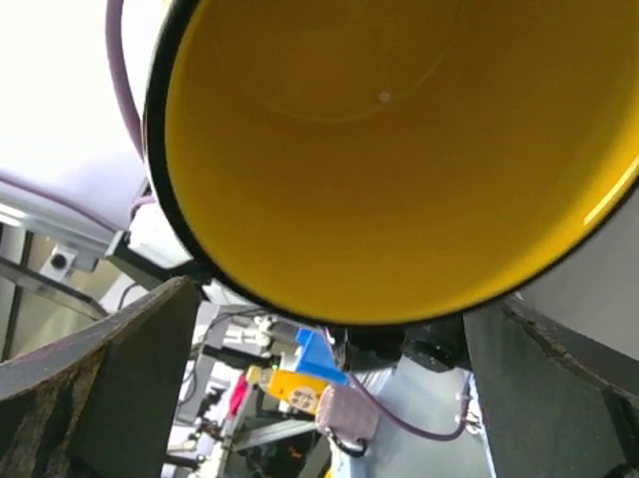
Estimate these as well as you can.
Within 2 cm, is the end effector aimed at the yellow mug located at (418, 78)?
no
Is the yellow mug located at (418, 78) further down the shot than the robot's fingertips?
no
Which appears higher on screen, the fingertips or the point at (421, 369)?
the fingertips
